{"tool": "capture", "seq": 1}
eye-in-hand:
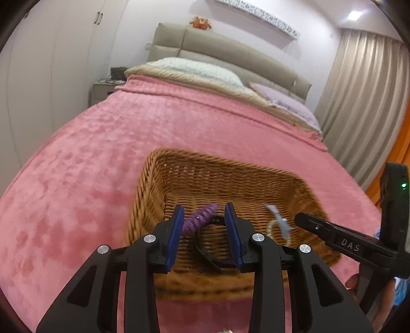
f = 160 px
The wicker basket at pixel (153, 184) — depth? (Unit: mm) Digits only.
171
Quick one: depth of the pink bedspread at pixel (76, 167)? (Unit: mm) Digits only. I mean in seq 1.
205
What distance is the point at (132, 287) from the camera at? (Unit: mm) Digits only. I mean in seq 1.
42
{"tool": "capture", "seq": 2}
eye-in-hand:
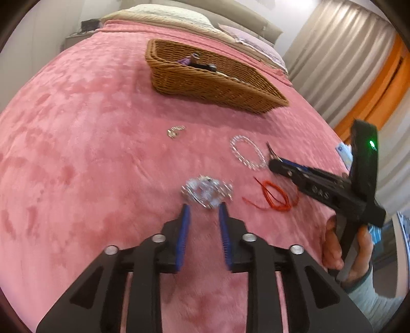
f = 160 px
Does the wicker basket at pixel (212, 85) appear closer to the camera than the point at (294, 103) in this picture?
yes
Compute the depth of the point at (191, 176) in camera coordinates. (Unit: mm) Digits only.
149
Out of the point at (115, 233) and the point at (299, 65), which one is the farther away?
point at (299, 65)
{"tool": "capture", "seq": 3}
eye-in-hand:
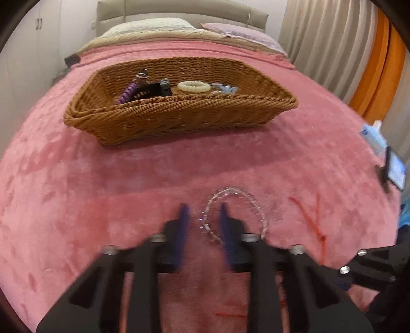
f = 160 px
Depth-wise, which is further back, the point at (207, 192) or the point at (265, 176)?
point at (265, 176)
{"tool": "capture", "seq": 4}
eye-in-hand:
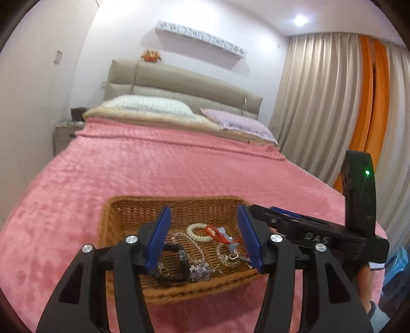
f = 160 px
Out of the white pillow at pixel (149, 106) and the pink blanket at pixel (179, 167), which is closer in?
pink blanket
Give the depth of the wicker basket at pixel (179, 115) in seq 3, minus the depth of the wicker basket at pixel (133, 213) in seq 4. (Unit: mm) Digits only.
-106
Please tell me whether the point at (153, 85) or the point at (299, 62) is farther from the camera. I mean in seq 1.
point at (299, 62)
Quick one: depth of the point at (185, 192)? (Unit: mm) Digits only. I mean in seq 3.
134
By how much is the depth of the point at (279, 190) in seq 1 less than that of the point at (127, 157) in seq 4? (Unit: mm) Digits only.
272
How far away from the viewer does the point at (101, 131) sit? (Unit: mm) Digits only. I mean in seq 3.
125
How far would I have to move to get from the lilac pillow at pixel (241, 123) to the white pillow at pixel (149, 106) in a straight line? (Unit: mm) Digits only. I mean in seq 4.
784
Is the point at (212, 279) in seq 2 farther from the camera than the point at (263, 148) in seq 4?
no
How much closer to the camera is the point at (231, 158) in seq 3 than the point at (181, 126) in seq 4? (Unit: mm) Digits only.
903
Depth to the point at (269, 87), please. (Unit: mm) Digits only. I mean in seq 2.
315
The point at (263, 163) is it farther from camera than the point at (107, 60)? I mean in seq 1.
no
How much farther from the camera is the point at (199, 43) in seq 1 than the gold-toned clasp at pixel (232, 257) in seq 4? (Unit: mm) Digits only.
906
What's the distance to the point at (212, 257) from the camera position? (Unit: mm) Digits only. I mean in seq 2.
111
